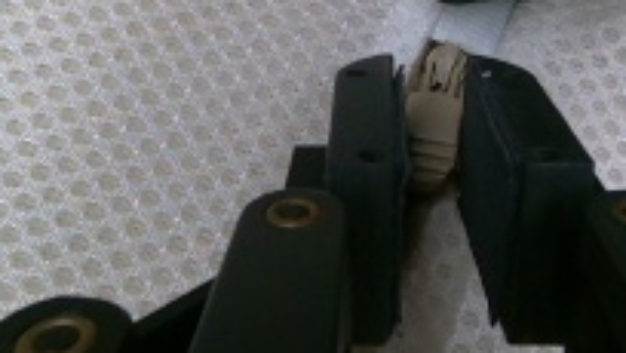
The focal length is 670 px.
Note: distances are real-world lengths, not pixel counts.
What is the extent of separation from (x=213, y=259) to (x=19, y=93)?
0.044 meters

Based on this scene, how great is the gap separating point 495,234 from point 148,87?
6.8 cm

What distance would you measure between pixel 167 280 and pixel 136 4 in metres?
0.049

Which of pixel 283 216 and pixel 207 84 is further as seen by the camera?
pixel 207 84

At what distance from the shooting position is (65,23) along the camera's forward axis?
0.121 metres

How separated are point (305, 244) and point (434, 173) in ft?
0.136

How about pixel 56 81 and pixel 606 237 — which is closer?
pixel 606 237

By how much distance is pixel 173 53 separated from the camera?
11.9cm

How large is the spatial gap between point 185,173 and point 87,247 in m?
0.019

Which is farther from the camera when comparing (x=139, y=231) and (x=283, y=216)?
(x=139, y=231)

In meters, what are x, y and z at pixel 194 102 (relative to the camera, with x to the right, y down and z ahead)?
(-0.020, -0.013, 0.117)

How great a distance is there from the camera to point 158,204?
114 mm

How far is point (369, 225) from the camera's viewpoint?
0.227 ft

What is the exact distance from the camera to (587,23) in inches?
4.53

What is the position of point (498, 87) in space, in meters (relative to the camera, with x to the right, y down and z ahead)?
(0.023, -0.011, 0.081)

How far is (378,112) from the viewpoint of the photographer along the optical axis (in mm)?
78

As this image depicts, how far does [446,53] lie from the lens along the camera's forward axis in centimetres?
10.5

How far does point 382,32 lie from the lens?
11.8 centimetres

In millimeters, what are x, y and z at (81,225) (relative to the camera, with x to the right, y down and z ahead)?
(-37, 8, 113)

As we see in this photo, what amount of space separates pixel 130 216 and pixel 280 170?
2.5 centimetres

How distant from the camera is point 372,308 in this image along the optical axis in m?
0.070
